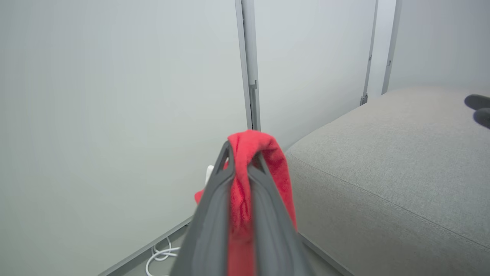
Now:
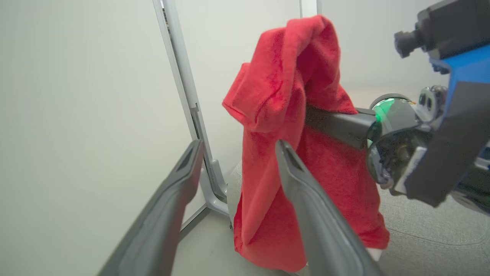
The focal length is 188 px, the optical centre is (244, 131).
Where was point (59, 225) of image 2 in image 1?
[130, 174]
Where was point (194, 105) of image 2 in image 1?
[253, 82]
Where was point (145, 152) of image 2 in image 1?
[205, 122]
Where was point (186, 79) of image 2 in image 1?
[249, 55]
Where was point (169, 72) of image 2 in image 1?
[236, 46]
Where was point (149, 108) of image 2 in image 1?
[214, 80]
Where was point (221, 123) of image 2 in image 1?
[274, 104]
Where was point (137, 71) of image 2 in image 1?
[208, 43]
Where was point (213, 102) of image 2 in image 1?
[271, 82]
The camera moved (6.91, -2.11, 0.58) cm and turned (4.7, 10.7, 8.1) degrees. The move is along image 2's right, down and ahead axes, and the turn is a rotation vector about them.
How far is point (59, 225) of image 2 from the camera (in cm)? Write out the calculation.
Match in image 1: (130, 174)
Lens distortion: too large to triangulate
Depth by eye ≈ 43.2 cm
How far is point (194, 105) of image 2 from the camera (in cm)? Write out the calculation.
Match in image 1: (253, 82)
Lens distortion: small
With the camera's turn undone = (253, 82) rotated by (-4.7, -10.7, -8.1) degrees = (212, 99)
Shift in x = 212 - 194 = 18 px
Pixels from centre = 212 - 244 = -32 px
Depth = (focal length * move right - pixels from centre * move ahead) / shift = (188 * 6.91 - (-32) * 0.58) / 18 = (1299.08 - (-18.56)) / 18 = 1317.64 / 18 = 73.2 cm
